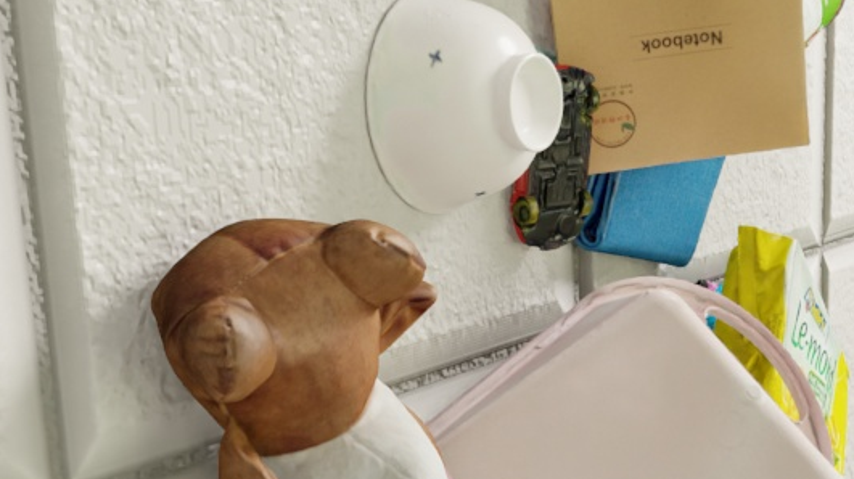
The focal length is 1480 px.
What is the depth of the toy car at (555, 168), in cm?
84.8
